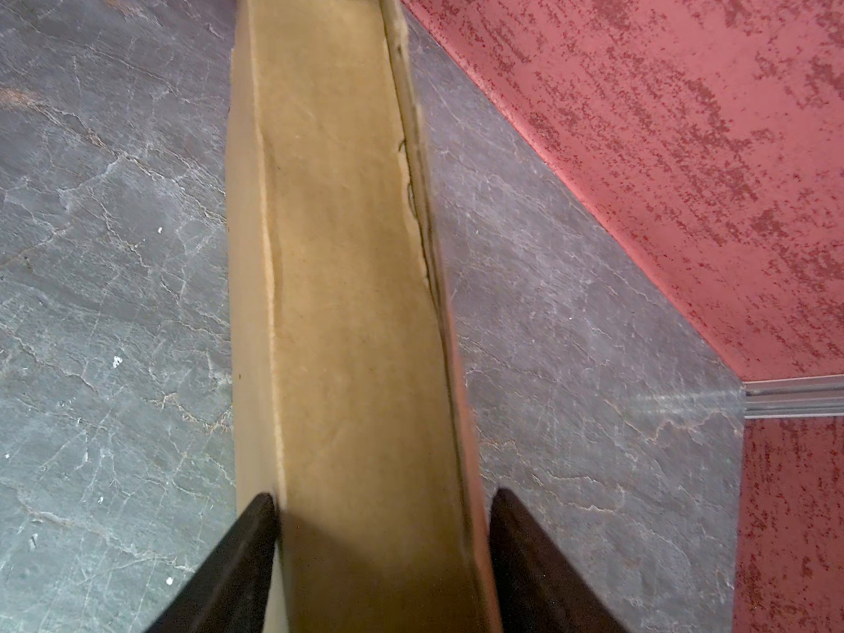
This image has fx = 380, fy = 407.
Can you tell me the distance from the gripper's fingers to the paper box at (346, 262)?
61 millimetres
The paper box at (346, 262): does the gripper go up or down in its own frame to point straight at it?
up
